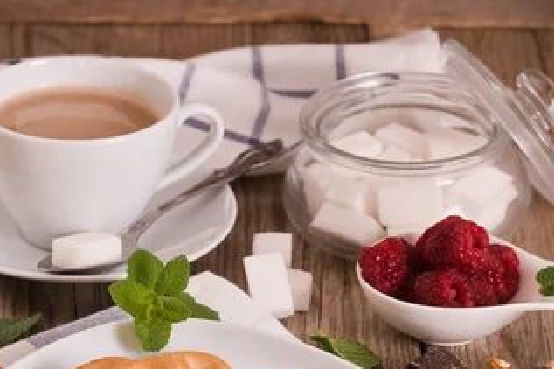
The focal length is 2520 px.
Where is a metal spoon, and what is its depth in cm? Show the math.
Pixel: (158, 212)
Edges: (53, 273), (282, 142)
Size in pixels = √((282 − 53)² + (273 − 142)²) = 264 px
Real size ≈ 13.4 cm
Distance from the camera = focal length × real size ÷ size in pixels = 2520 × 13.4 ÷ 264 = 127.9 cm
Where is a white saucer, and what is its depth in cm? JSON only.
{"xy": [20, 257], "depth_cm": 122.3}
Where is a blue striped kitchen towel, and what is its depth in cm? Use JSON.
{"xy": [214, 83], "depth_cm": 139.6}
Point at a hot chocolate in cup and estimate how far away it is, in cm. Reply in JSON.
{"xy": [83, 163], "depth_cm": 119.5}
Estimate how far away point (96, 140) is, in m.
1.19
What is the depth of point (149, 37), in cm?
154.5
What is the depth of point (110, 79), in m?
1.26
